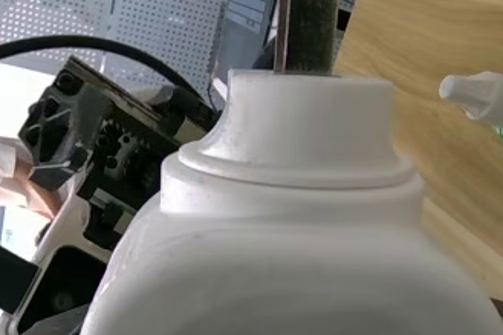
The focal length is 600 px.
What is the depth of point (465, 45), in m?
0.45
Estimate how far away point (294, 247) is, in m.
0.07
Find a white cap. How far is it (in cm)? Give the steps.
Pixel: (491, 97)
Edges: (474, 118), (489, 73)
Size in the image = √((489 - 474)² + (118 - 73)²) = 47 px
Real size ≈ 2.5 cm
Depth = focal length × real size / size in the image = 600 × 2.5 / 47 = 31.9 cm
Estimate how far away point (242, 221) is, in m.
0.07
